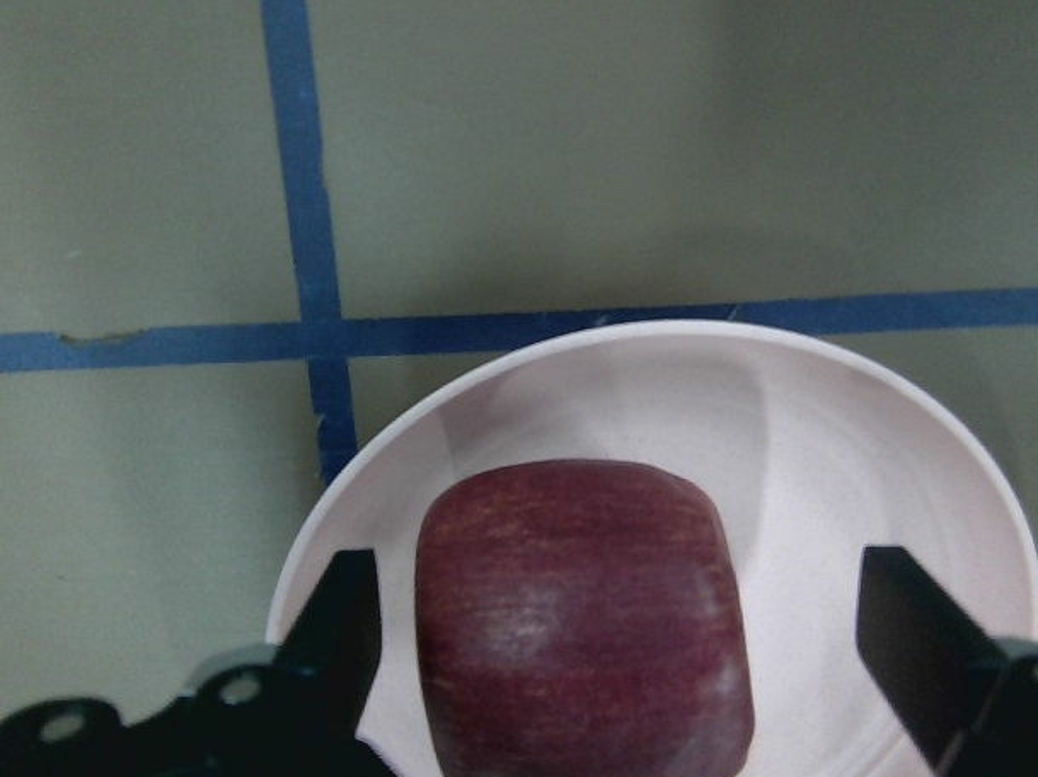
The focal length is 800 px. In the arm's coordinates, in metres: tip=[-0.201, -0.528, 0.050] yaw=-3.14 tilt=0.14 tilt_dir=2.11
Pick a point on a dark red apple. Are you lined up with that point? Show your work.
Dark red apple: pixel (582, 643)
Where the gripper would land: (616, 570)
Error right in the picture ~ -0.008 m
Error up in the picture ~ -0.002 m
Picture right, in the arm's axes = (cos(yaw), sin(yaw)) = (cos(-3.14), sin(-3.14)) = (-1.000, -0.002)
Picture up, in the arm's axes = (-sin(yaw), cos(yaw)) = (0.002, -1.000)
Move = error right * picture right + error up * picture up = -0.008 * (-1.000, -0.002) + (-0.002) * (0.002, -1.000) = (0.008, 0.002) m
Target = tip + move = (-0.201, -0.528) + (0.008, 0.002) = (-0.193, -0.526) m
Distance to move = sqrt(0.008**2 + 0.002**2) = 0.008 m
Lined up (within 0.02 m)? 0.008 < 0.02, so yes
